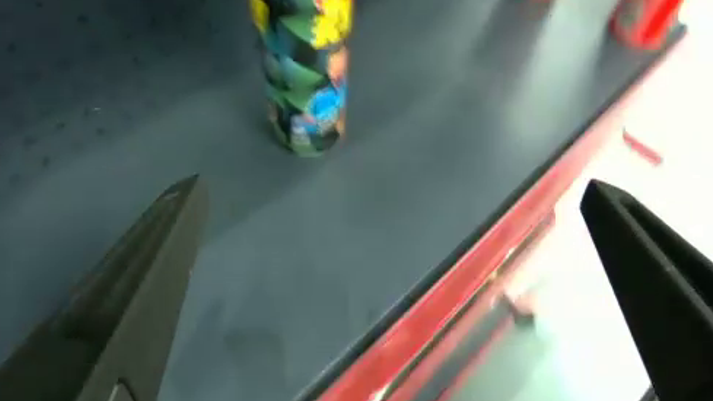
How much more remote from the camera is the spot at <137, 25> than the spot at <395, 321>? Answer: 53 mm behind.
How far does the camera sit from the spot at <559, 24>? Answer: Depth: 573 mm.
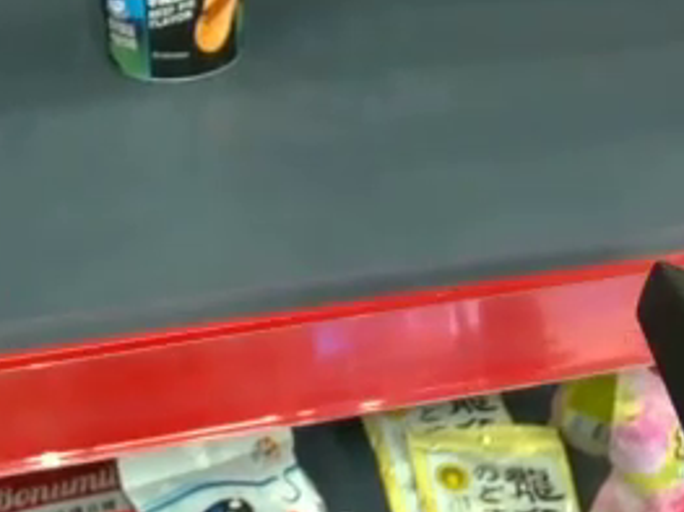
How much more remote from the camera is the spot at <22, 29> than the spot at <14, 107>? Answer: 59 mm behind.
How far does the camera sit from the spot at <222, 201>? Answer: Depth: 323 mm.
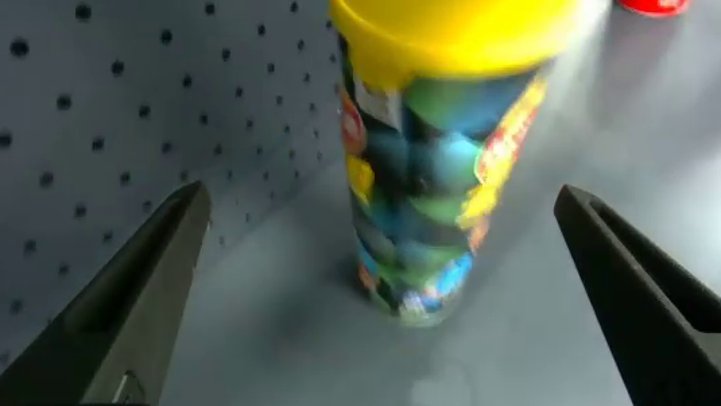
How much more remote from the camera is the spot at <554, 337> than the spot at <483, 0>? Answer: 151 mm behind.
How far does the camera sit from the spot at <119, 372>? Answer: Depth: 75 mm.
